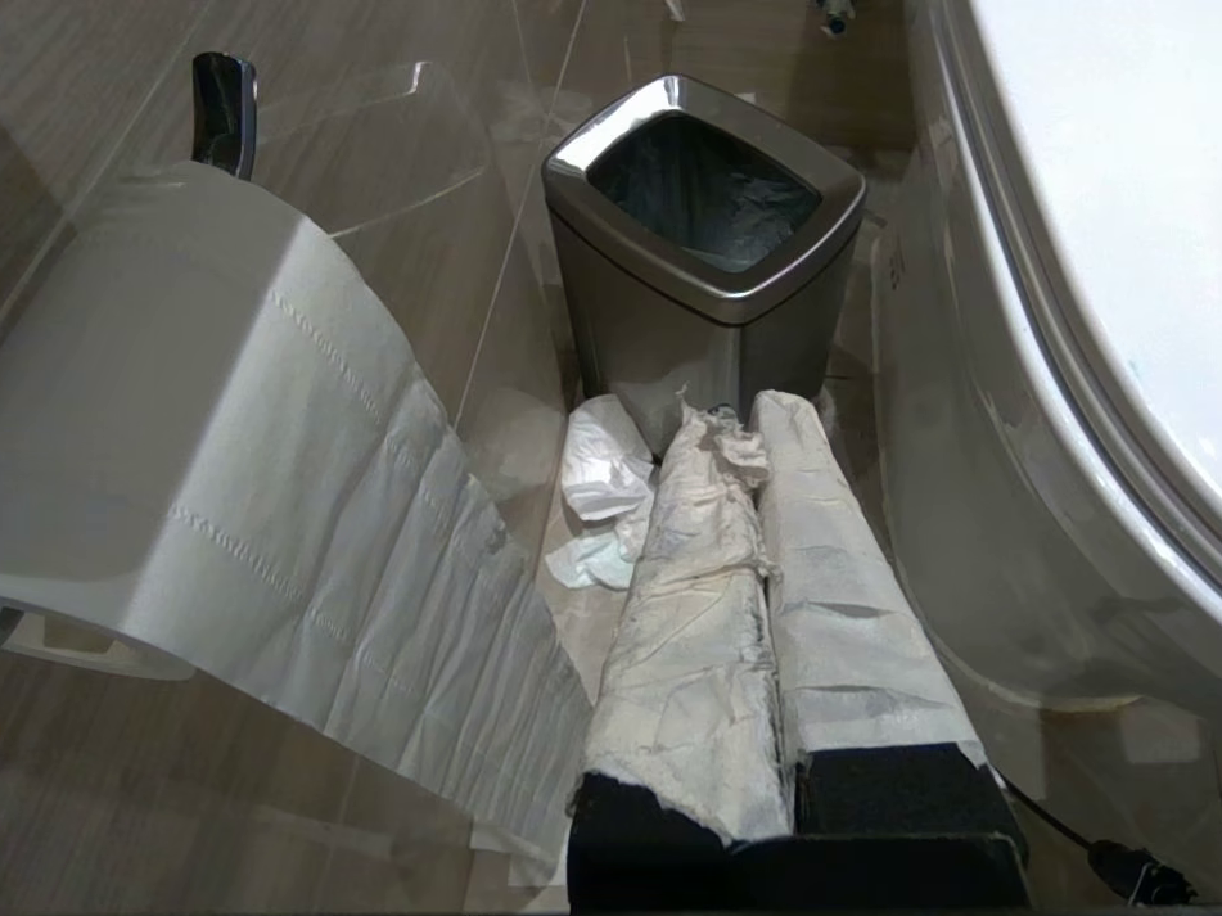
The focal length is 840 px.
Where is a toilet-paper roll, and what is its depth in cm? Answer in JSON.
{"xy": [195, 490], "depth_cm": 16.2}
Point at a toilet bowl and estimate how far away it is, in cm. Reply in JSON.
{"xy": [1178, 267], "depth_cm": 37.5}
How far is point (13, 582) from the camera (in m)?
0.146
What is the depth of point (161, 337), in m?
0.168
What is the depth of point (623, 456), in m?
0.824
